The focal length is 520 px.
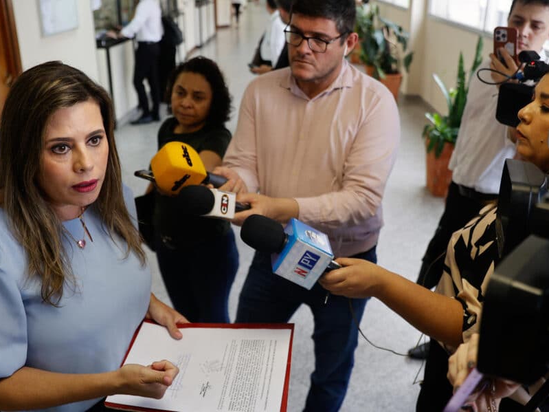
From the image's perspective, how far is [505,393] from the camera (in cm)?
79

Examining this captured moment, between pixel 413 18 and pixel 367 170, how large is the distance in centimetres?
622

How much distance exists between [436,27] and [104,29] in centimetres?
402

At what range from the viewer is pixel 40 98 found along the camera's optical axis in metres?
1.06

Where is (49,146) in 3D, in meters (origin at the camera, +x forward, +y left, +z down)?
(1.08, 0.47, -0.12)

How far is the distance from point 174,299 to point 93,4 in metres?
4.00

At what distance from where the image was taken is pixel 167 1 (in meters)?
8.17

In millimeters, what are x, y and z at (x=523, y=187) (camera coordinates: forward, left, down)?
(769, -368, -27)

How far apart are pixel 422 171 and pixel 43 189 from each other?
4086 millimetres

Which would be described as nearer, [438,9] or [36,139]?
[36,139]

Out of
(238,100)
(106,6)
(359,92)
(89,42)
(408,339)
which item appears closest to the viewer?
(359,92)

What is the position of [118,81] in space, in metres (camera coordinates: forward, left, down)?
(6.00, 1.80, -1.43)

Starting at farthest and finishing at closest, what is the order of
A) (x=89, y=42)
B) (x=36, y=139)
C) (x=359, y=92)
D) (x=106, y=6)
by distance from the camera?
(x=106, y=6)
(x=89, y=42)
(x=359, y=92)
(x=36, y=139)

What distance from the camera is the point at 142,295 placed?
1.31m

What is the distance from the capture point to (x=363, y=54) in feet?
23.8

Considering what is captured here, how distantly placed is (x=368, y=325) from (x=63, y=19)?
10.7ft

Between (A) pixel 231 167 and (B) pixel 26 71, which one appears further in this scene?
(A) pixel 231 167

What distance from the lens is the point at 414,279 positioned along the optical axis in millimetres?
3125

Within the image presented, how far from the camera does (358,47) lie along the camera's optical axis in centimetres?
954

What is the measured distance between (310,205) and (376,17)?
25.7 feet

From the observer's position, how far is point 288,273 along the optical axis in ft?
3.66

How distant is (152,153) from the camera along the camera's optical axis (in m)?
5.13

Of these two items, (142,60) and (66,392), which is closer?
(66,392)
